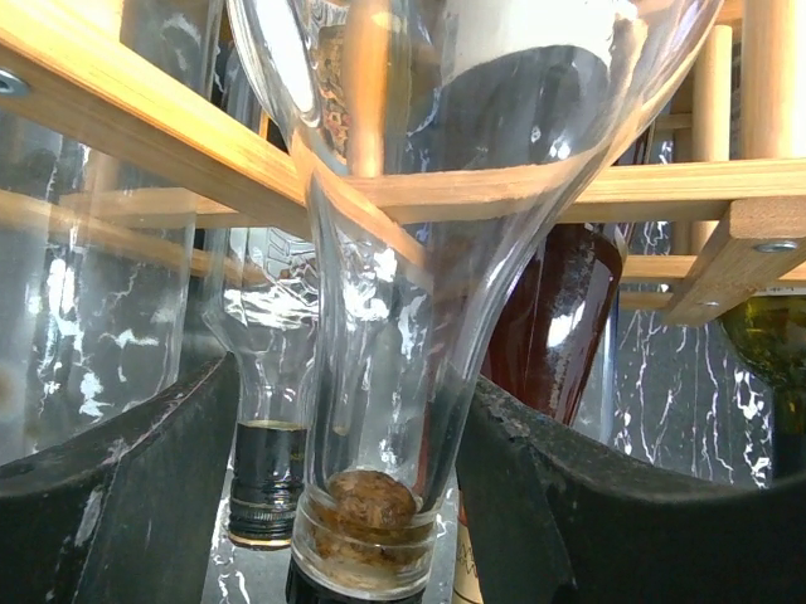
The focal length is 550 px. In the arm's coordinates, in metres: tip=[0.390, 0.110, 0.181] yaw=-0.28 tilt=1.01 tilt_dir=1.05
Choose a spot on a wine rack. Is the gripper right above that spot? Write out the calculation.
Wine rack: at (766, 200)
Going straight down, the gripper lands at: (338, 371)
Error right in the picture ≈ 0.071 m
Error up in the picture ≈ 0.037 m
Picture right, in the arm's axes = (cos(yaw), sin(yaw)) = (cos(-0.28), sin(-0.28)) = (0.961, -0.276)
Picture up, in the arm's axes = (-sin(yaw), cos(yaw)) = (0.276, 0.961)
Move = error right × picture right + error up × picture up = 0.071 × (0.961, -0.276) + 0.037 × (0.276, 0.961) = (0.078, 0.016) m
New position = tip + move = (0.390, 0.110) + (0.078, 0.016) = (0.468, 0.126) m
Distance to move = √(0.078² + 0.016²) = 0.080 m
Lined up (within 0.02 m)? 0.080 ≥ 0.02, so no
